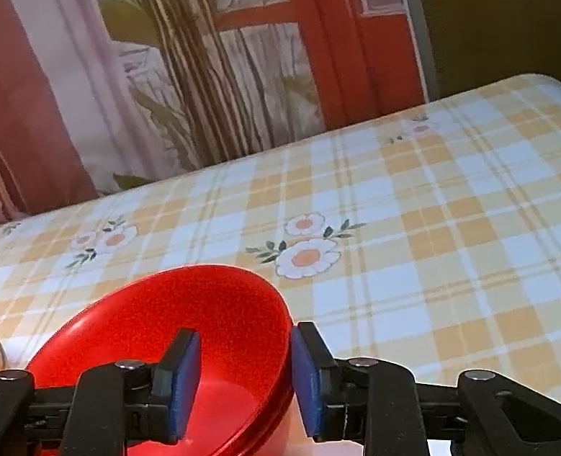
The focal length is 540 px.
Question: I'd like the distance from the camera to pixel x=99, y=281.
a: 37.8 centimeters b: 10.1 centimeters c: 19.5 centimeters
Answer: a

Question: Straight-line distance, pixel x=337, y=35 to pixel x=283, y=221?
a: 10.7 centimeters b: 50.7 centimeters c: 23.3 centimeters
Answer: c

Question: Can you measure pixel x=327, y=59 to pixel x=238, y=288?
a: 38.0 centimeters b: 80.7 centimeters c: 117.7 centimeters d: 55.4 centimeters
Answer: a

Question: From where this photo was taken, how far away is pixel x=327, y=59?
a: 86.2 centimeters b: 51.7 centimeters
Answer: b

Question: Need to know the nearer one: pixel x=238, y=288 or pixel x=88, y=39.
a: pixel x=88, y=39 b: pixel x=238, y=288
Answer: b

